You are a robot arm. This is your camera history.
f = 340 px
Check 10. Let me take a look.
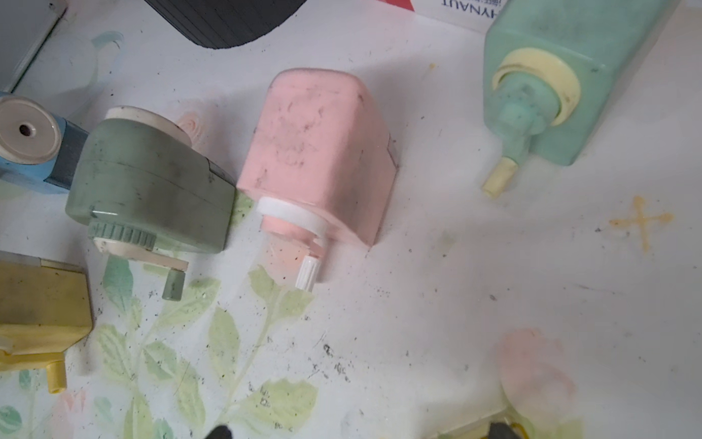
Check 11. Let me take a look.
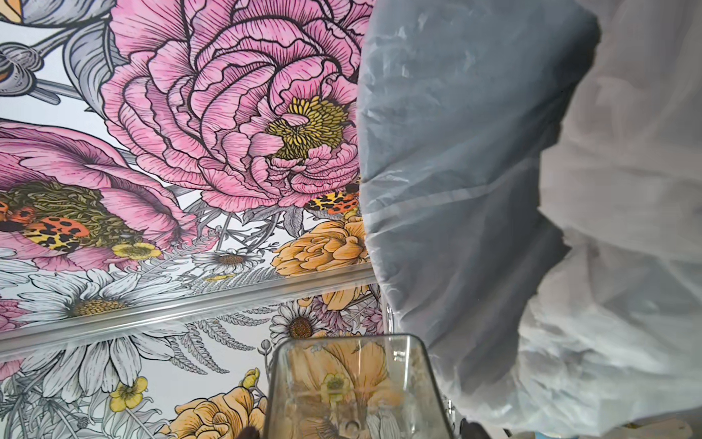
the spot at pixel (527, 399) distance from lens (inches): 5.3
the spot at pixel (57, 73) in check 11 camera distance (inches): 10.9
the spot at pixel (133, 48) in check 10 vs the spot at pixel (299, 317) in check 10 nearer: spot at pixel (299, 317) in check 10
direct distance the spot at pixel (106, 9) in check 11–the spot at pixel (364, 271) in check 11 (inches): 26.0
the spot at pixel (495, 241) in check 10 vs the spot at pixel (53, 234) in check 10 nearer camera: spot at pixel (495, 241) in check 10
